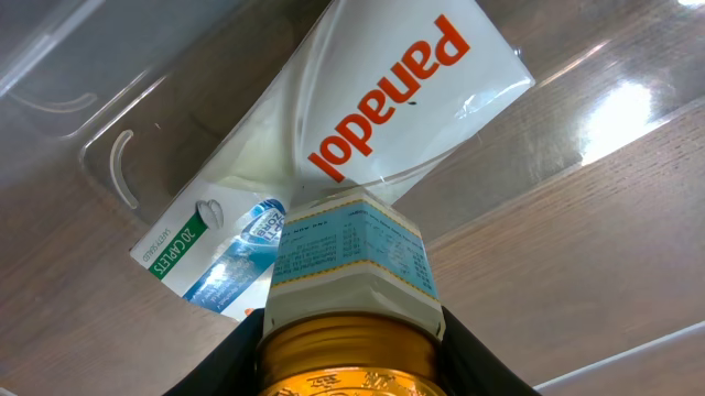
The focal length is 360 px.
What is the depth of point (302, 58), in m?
0.087
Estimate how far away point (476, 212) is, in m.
0.149
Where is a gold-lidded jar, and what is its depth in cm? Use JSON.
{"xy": [346, 353], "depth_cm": 6.3}
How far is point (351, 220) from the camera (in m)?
0.087
